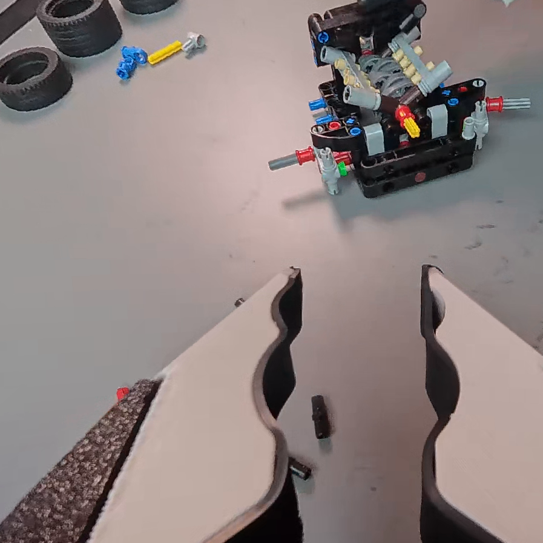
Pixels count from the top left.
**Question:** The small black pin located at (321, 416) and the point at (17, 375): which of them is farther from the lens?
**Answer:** That would be the point at (17, 375).

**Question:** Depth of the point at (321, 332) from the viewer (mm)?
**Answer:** 203 mm or so.

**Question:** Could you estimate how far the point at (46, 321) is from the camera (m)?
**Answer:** About 0.245 m from the camera.

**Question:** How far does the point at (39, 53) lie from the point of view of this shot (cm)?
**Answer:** Estimated at 35.4 cm.

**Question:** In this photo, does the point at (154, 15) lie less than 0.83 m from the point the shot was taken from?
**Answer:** Yes.

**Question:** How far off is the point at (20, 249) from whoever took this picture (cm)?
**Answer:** The camera is 27.6 cm from the point at (20, 249).

